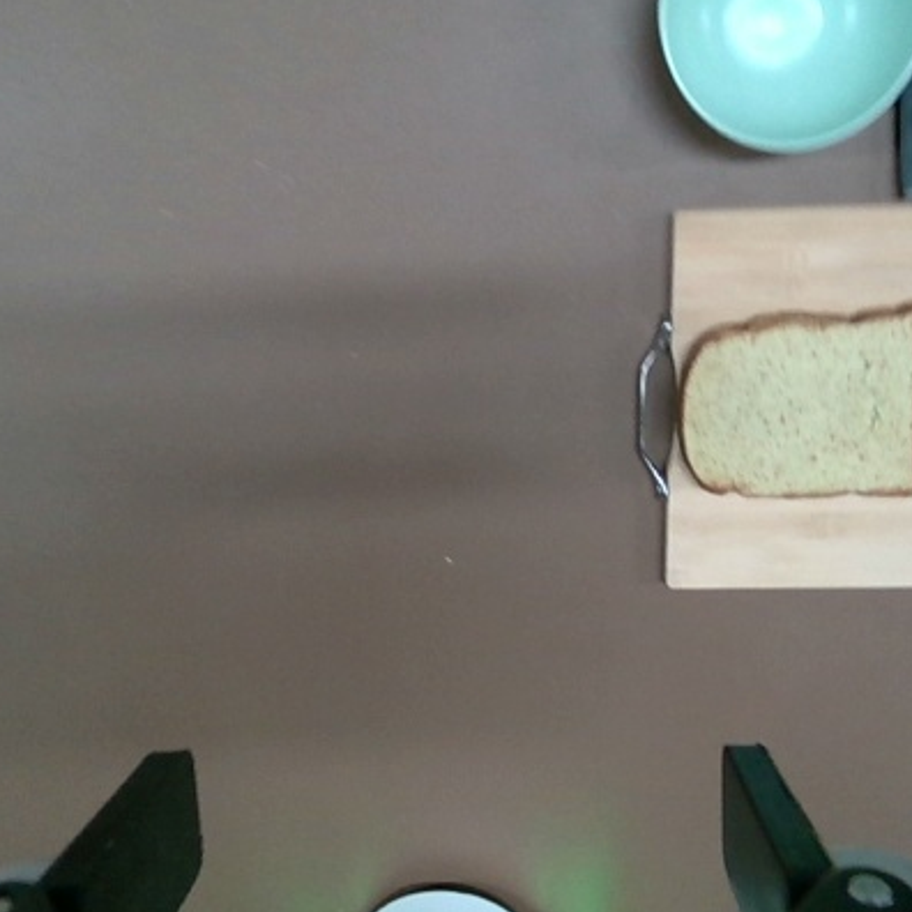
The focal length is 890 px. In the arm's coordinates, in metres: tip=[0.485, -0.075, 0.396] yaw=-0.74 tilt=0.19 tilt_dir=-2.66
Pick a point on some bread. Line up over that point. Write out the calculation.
Bread: pixel (800, 404)
Spot straight below the gripper: (538, 345)
Gap right in the picture ≈ 0.152 m
Gap up in the picture ≈ -0.030 m
Picture right, in the arm's axes = (cos(yaw), sin(yaw)) = (cos(-0.74), sin(-0.74)) = (0.738, -0.674)
Picture up, in the arm's axes = (-sin(yaw), cos(yaw)) = (0.674, 0.738)
Move = gap right × picture right + gap up × picture up = 0.152 × (0.738, -0.674) + (-0.030) × (0.674, 0.738) = (0.092, -0.125) m
Target = tip + move = (0.485, -0.075) + (0.092, -0.125) = (0.577, -0.200) m
Length of the move = √(0.092² + (-0.125)²) = 0.155 m
Lined up before the move (within 0.02 m)? 0.155 ≥ 0.02, so no
